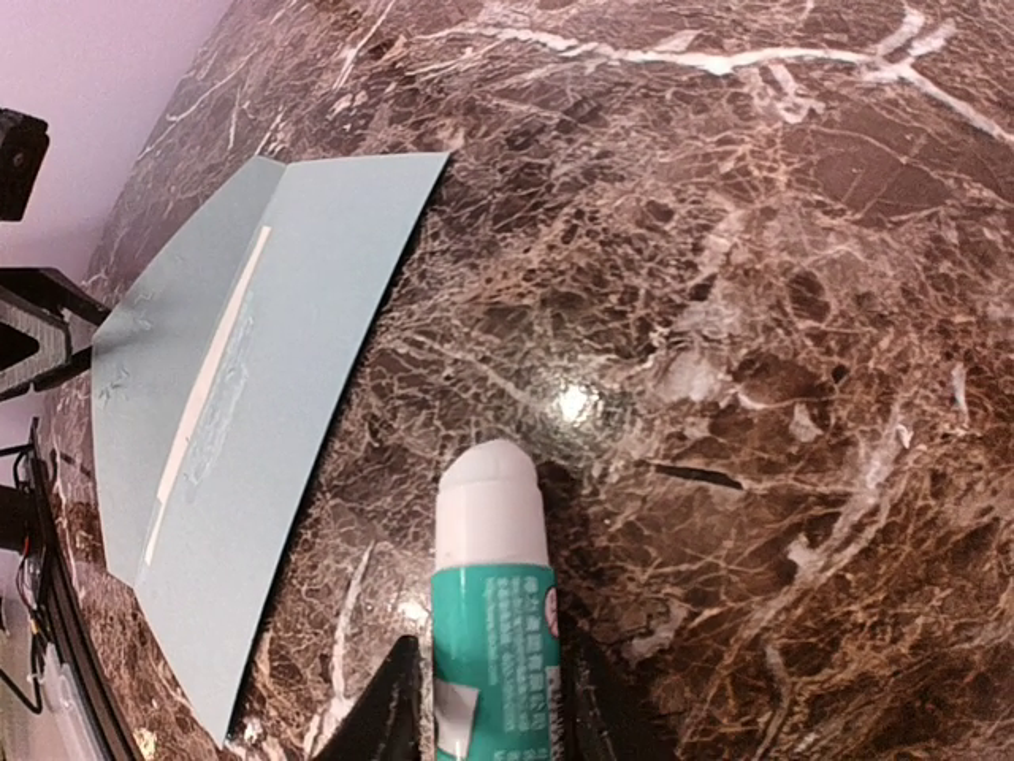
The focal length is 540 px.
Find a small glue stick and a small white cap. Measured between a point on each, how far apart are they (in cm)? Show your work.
Small glue stick: pixel (498, 688), depth ~ 7.9 cm
Small white cap: pixel (491, 523), depth ~ 9.3 cm
Difference across the image ~ 2.5 cm
Depth difference = 9.3 - 7.9 = 1.4 cm
Total distance = sqrt(difference across the image**2 + depth difference**2) = sqrt(2.5**2 + 1.4**2) = 2.9 cm
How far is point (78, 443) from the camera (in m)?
0.34
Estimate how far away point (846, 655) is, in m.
0.07
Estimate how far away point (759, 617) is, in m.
0.08
